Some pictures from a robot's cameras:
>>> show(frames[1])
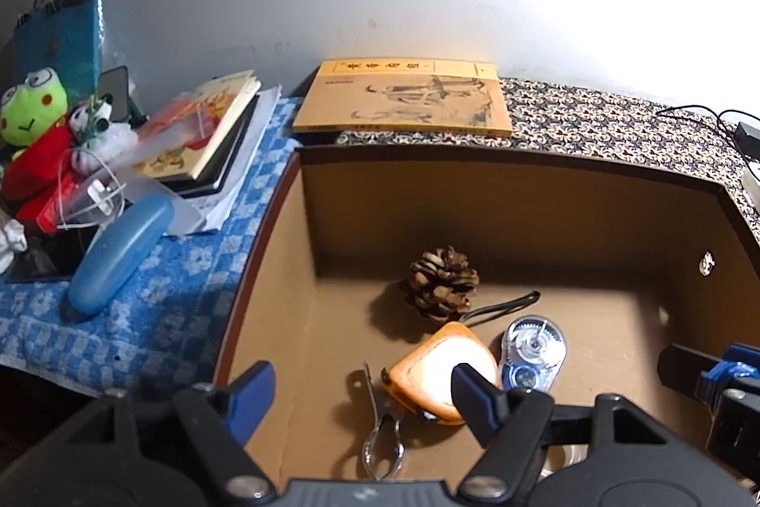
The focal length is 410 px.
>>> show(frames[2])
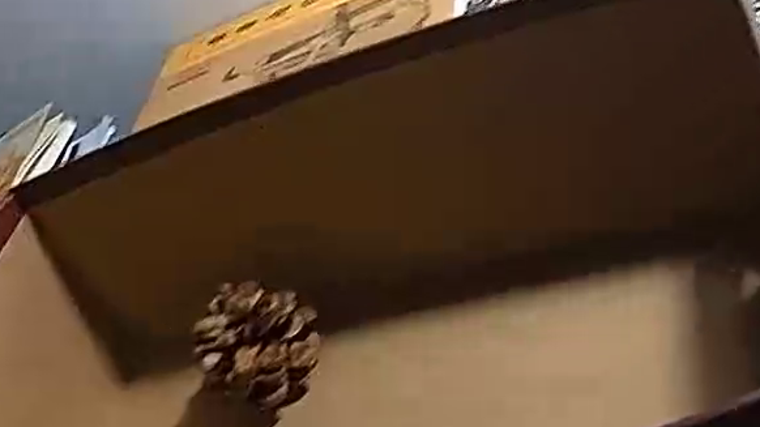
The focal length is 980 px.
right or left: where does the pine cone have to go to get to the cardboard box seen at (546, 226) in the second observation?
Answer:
right
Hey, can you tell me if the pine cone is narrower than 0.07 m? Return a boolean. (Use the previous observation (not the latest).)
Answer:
true
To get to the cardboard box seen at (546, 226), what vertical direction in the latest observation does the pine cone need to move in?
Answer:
up
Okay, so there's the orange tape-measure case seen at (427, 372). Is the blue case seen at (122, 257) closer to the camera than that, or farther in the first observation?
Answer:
farther
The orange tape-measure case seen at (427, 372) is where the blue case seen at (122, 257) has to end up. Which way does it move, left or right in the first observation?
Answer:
right
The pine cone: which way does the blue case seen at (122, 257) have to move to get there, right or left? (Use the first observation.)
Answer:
right
